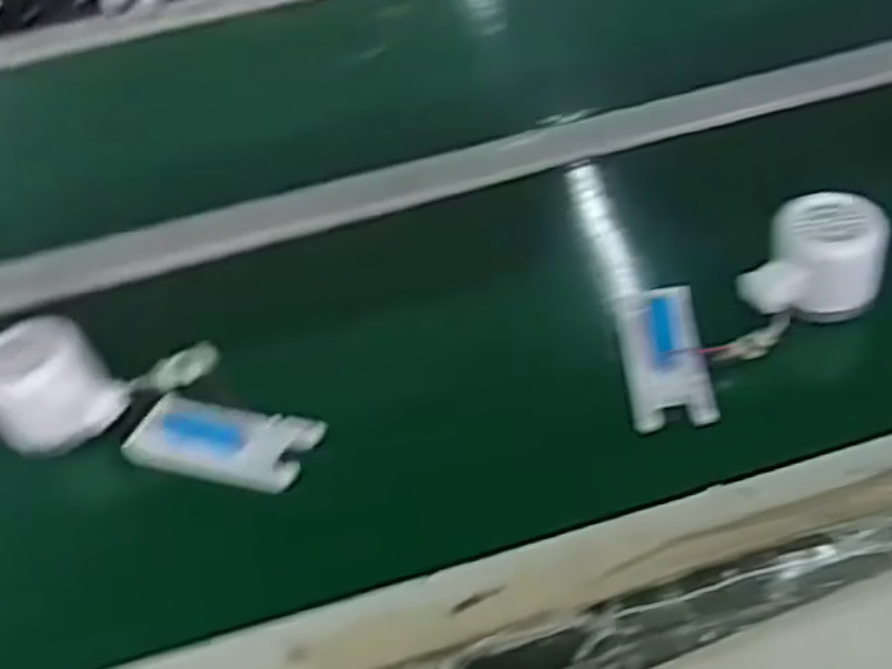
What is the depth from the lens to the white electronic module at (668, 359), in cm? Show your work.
Edges: (672, 286), (698, 426)
Actual size across the line of sight ≈ 8.1 cm
Apparent size = √((698 - 672)² + (426 - 286)²) = 142 px
Focal length ≈ 980 px
Distance from the camera = focal length · actual size / apparent size = 980 · 8.1 / 142 = 55.9 cm
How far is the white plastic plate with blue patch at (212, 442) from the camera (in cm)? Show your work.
Edges: (128, 436), (299, 469)
Actual size across the line of sight ≈ 9.7 cm
Apparent size = √((299 - 128)² + (469 - 436)²) = 174 px
Distance from the camera = focal length · actual size / apparent size = 980 · 9.7 / 174 = 54.6 cm
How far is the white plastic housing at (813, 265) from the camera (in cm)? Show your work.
Edges: (737, 278), (882, 278)
Actual size across the line of sight ≈ 8.2 cm
Apparent size = 882 - 737 = 145 px
Distance from the camera = focal length · actual size / apparent size = 980 · 8.2 / 145 = 55.4 cm
